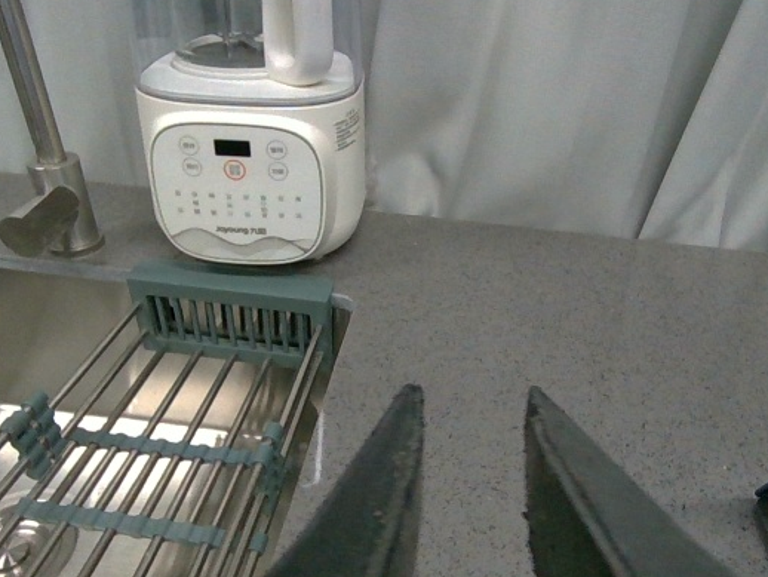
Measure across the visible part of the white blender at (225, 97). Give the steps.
True size ≈ 18.6 cm
Edges: (138, 97), (362, 97)
Apparent size = 362 - 138 = 224 px
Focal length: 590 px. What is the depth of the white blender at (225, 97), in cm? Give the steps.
Depth = focal length × true size / apparent size = 590 × 18.6 / 224 = 49.0 cm
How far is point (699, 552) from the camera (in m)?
0.06
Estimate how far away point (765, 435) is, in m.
0.43
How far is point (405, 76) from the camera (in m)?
0.63
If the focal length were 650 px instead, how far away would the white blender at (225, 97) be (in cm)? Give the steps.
Depth = focal length × true size / apparent size = 650 × 18.6 / 224 = 54.0 cm
